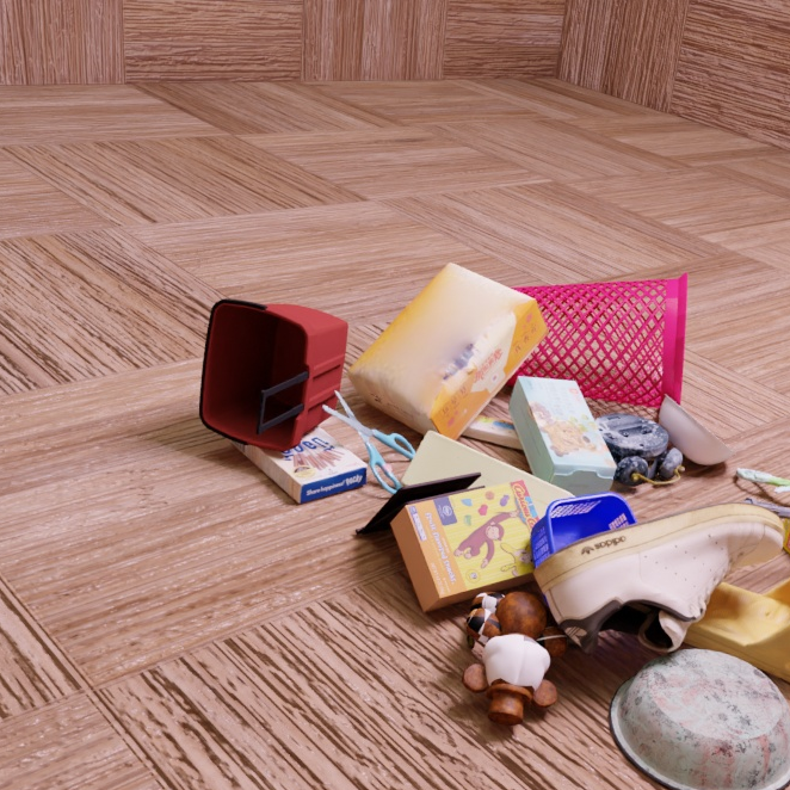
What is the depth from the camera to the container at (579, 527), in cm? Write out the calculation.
Opposite edges: (530, 549), (629, 504)
Physical size across the line of sight ≈ 9.7 cm
Size in the image = √((629 − 530)² + (549 − 504)²) = 109 px
Focal length ≈ 1100 px
Depth = focal length × physical size / size in the image = 1100 × 9.7 / 109 = 97.9 cm
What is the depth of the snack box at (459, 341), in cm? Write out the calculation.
Opposite edges: (513, 288), (395, 419)
Physical size across the line of sight ≈ 20.6 cm
Size in the image = √((513 − 395)² + (419 − 288)²) = 176 px
Depth = focal length × physical size / size in the image = 1100 × 20.6 / 176 = 128.8 cm
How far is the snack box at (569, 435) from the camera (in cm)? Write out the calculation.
Opposite edges: (529, 376), (584, 494)
Physical size across the line of sight ≈ 14.6 cm
Size in the image = √((584 − 529)² + (494 − 376)²) = 130 px
Depth = focal length × physical size / size in the image = 1100 × 14.6 / 130 = 123.5 cm
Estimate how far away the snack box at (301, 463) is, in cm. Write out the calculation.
Opposite edges: (233, 443), (367, 479)
Physical size across the line of sight ≈ 14.7 cm
Size in the image = √((367 − 233)² + (479 − 443)²) = 139 px
Depth = focal length × physical size / size in the image = 1100 × 14.7 / 139 = 116.3 cm
